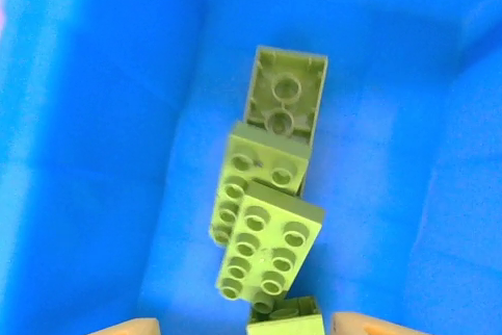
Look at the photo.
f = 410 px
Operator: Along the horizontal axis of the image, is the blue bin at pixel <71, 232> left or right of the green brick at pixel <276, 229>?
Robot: left
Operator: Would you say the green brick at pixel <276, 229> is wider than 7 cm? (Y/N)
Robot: N
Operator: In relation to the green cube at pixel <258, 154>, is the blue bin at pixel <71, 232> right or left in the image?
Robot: left
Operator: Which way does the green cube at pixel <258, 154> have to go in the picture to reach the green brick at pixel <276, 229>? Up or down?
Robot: down
